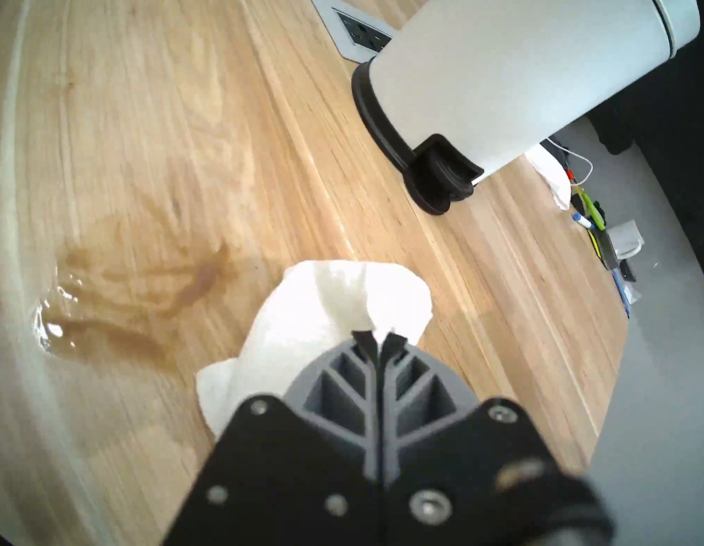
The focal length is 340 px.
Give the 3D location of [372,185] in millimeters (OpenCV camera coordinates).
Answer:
(16, -70, 269)

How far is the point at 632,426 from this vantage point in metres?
1.009

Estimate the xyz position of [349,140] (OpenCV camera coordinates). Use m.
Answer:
(-0.003, -0.109, 0.273)

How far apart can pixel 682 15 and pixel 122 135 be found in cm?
35.1

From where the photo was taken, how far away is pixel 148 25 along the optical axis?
18.7cm

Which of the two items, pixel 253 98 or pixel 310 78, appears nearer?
pixel 253 98

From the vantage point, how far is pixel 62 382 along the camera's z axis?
0.362 feet

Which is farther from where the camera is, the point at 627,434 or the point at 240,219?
the point at 627,434

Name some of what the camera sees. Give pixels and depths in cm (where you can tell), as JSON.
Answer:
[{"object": "grey socket plate", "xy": [349, 26], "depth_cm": 36.1}, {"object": "crumpled tissue", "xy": [324, 320]}, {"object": "smeared brown spill", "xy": [129, 293], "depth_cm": 13.7}]

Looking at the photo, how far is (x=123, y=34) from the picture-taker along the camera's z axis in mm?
173

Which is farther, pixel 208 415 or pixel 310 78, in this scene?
pixel 310 78

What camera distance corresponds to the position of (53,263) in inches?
4.77

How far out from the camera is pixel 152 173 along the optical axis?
0.161 meters

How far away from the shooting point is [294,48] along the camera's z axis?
27.5 cm

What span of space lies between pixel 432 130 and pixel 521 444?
262 mm

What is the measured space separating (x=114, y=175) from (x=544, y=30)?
27.5 cm

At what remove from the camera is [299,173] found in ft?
0.730

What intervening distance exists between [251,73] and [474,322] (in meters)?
0.263
